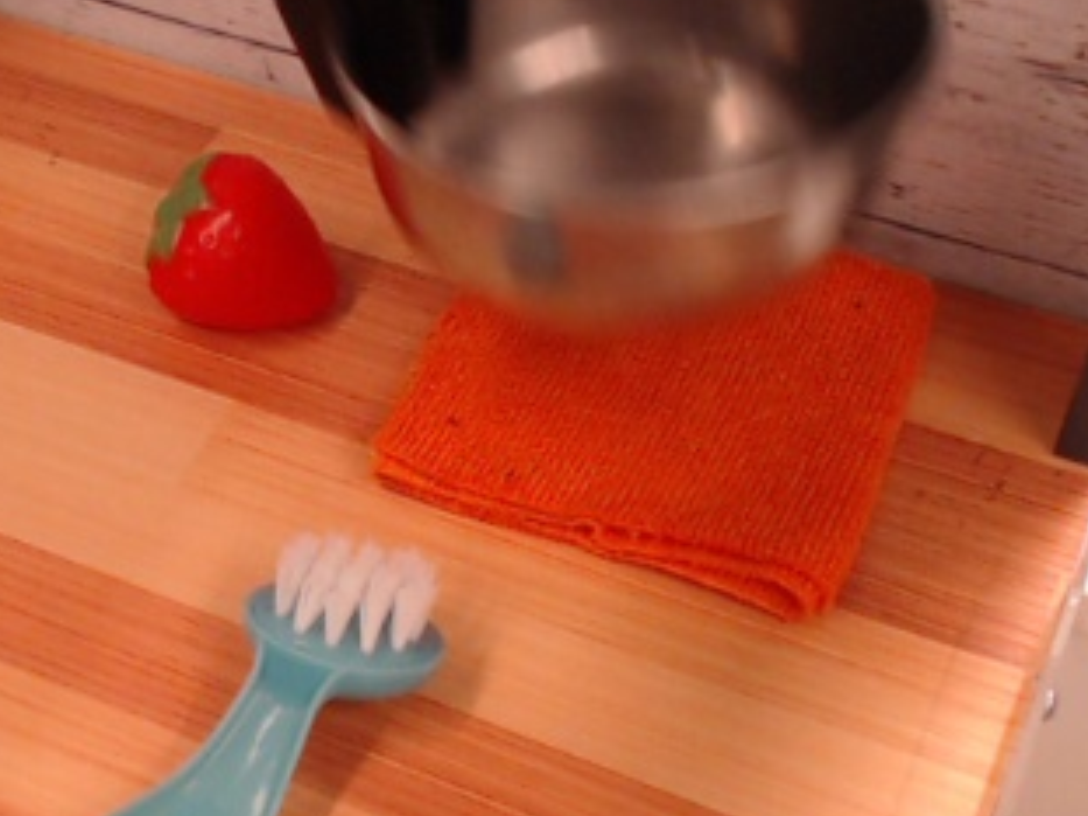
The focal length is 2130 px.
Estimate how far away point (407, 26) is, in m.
0.445
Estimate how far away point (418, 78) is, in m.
0.455
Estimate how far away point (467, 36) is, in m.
0.471
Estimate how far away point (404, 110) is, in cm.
46.5
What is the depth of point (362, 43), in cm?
47.2
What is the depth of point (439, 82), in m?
0.472
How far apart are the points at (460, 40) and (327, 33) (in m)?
0.033
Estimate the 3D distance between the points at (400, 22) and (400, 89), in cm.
1.9
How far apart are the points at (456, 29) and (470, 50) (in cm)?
0.6
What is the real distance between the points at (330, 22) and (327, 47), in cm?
0.6
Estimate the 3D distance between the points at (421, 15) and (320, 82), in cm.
3.7
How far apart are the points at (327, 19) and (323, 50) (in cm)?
0.8
